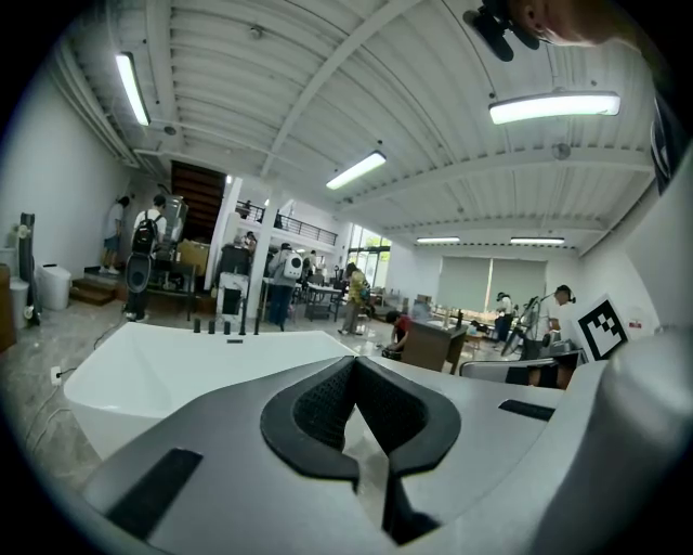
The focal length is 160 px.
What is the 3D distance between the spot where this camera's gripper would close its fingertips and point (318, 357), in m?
1.377

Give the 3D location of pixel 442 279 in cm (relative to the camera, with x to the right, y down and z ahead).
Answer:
(324.4, 14.3, 543.6)

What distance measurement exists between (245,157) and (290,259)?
6.968 ft

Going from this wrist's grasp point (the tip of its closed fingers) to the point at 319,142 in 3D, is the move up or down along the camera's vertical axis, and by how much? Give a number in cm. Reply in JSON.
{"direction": "up", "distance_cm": 193.6}

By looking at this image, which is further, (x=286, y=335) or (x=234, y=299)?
(x=234, y=299)

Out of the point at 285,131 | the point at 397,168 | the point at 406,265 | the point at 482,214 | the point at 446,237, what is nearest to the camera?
the point at 285,131

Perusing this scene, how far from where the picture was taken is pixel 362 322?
168.80 inches

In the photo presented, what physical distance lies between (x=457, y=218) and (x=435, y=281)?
2500 mm

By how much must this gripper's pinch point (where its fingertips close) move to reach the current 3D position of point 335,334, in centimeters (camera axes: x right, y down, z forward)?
(-32.8, 107.3, 287.4)

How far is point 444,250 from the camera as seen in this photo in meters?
5.201

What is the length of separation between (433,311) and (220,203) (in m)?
7.044

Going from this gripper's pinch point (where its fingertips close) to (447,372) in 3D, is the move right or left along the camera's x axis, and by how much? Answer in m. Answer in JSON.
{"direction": "right", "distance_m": 1.369}

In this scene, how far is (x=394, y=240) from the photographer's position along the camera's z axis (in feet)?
17.070

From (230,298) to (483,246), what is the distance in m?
6.637

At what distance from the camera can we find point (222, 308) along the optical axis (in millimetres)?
2162

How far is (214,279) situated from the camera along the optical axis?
2.746m

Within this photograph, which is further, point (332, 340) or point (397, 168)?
point (397, 168)

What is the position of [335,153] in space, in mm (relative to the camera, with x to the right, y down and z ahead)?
(-255, -1840, 2124)

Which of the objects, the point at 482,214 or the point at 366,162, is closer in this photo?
the point at 366,162

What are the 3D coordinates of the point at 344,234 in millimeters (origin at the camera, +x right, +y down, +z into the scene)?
(-282, -1606, 6344)

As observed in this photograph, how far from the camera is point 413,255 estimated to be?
19.100 ft

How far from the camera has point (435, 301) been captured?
17.594ft

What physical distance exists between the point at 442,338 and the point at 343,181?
8.171ft

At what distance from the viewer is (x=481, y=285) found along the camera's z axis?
175.11 inches

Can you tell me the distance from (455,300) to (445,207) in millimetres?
3442

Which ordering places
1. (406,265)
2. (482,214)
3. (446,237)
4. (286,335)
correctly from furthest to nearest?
(406,265) → (446,237) → (482,214) → (286,335)

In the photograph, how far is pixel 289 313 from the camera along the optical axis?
342.6 cm
